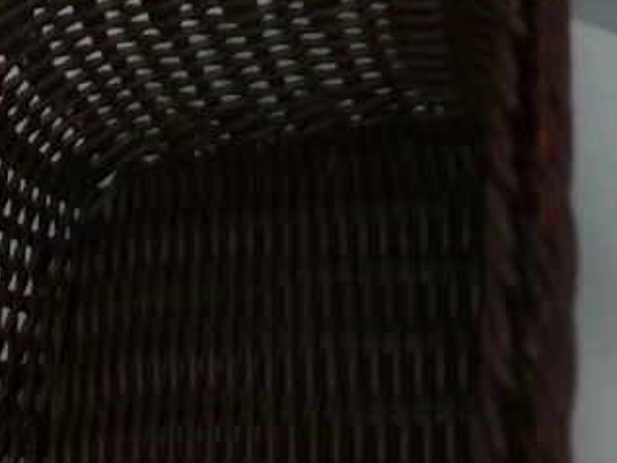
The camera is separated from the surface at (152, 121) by 447 mm.
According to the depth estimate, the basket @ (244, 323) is 417 mm from the camera.
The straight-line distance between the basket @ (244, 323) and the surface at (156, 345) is 33 mm.
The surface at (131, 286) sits 439 mm from the camera.
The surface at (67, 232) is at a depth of 456 mm.
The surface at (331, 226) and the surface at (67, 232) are 107 mm apart.
